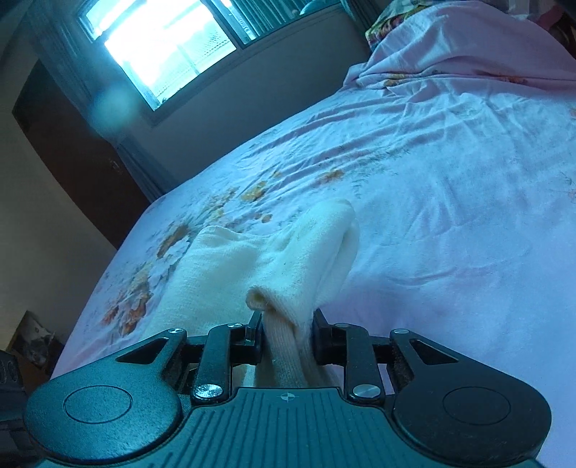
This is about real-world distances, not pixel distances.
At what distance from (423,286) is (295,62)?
68.91 inches

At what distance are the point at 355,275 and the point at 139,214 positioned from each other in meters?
2.389

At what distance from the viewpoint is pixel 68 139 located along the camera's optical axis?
65.81 inches

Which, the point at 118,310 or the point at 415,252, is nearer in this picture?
the point at 415,252

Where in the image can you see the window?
[162, 43]

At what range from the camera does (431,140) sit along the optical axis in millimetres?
352

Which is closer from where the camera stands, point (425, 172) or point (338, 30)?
point (425, 172)

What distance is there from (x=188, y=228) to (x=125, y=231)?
2.131 meters

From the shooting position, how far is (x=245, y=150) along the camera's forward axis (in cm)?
97.4

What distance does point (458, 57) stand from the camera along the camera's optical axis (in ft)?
1.264

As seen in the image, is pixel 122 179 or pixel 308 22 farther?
pixel 122 179

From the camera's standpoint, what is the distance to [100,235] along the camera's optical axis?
235.4cm

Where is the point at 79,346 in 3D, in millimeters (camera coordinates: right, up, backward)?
(-605, -285, -568)

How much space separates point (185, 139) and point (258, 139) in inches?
41.62

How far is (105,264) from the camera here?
233.6 centimetres

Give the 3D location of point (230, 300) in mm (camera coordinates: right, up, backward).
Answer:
(-32, -29, -146)

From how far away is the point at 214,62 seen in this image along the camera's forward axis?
5.153 feet

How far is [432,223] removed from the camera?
25.0 cm
